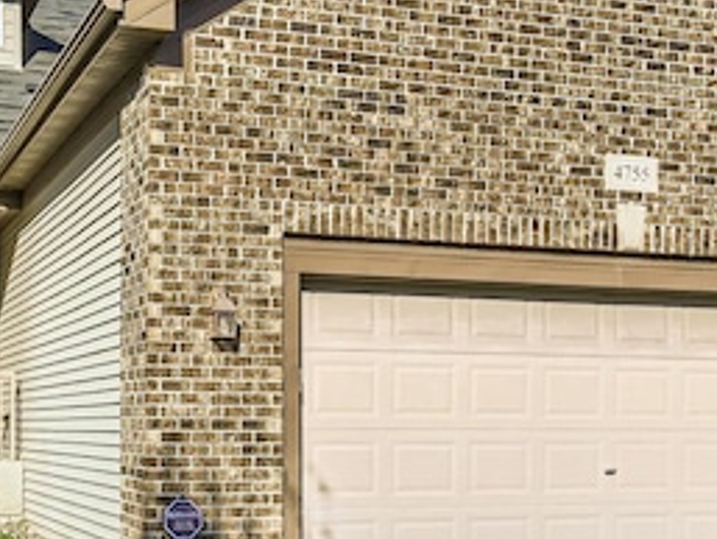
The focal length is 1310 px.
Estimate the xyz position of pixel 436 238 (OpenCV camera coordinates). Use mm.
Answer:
(560, -229, 9715)

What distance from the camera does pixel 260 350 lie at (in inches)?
360

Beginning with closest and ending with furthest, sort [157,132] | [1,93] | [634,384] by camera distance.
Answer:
1. [157,132]
2. [634,384]
3. [1,93]

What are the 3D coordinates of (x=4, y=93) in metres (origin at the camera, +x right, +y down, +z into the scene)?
(-4.24, -2.10, 15.31)

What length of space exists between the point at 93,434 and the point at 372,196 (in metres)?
3.03

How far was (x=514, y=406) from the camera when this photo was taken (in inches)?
401

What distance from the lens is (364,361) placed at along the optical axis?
381 inches

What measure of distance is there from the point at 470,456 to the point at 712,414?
85.1 inches

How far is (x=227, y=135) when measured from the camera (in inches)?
360

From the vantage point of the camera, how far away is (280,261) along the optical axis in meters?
9.26

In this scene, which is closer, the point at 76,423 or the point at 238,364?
the point at 238,364

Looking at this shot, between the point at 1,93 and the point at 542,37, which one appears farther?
the point at 1,93

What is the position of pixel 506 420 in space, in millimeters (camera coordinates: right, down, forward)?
(1092, 1122, 10129)

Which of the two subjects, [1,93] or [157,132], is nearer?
[157,132]

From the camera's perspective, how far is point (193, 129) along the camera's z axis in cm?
904

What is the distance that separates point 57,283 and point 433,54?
4.30 m

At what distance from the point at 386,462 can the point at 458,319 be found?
47.3 inches

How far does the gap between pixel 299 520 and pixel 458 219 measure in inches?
96.9

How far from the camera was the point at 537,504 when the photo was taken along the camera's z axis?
1022 cm

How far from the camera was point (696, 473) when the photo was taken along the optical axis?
1080 cm

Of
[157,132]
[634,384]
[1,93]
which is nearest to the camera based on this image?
[157,132]

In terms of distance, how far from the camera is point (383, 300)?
9776 mm

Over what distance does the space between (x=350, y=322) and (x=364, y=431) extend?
0.79 metres
